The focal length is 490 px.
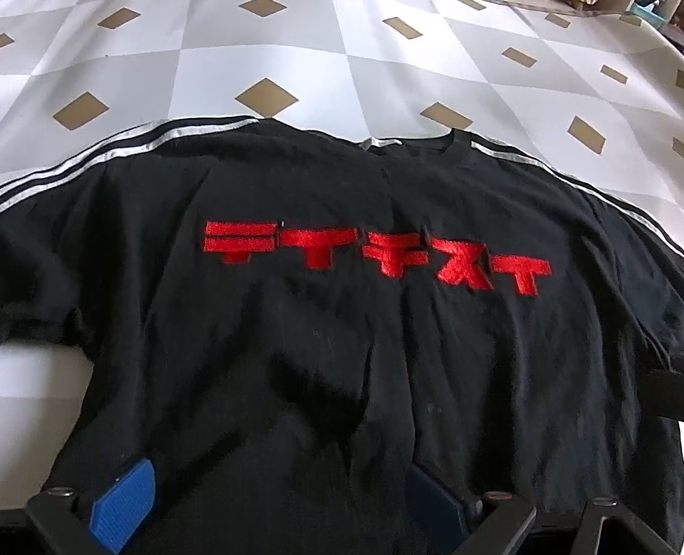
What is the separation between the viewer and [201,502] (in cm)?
19.3

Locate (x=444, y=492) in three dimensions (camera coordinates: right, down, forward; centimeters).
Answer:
(2.7, 5.3, 11.1)

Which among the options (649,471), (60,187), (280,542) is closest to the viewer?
(280,542)

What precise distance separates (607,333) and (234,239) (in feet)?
0.815

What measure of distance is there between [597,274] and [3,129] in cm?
50.9

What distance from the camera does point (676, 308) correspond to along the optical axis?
0.327 meters

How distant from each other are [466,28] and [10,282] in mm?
653

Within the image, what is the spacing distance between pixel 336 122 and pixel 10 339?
12.14 inches

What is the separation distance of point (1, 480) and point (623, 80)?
847 millimetres

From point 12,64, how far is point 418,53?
1.529 feet

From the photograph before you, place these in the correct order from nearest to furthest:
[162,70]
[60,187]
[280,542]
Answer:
1. [280,542]
2. [60,187]
3. [162,70]

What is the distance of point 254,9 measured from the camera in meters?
0.501

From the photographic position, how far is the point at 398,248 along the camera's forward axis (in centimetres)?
29.3

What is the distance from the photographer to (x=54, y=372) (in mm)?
218

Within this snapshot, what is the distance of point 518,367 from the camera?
259mm

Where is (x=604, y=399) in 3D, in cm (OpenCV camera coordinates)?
(16.8, 6.9, 26.6)

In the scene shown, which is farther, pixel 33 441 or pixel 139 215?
pixel 139 215

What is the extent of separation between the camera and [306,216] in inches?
11.55

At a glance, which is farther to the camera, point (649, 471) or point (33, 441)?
point (649, 471)

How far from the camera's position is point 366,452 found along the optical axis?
223 millimetres

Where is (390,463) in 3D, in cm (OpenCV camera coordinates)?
(2.5, 8.9, 22.2)

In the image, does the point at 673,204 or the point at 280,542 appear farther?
the point at 673,204

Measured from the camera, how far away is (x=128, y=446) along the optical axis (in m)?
0.195
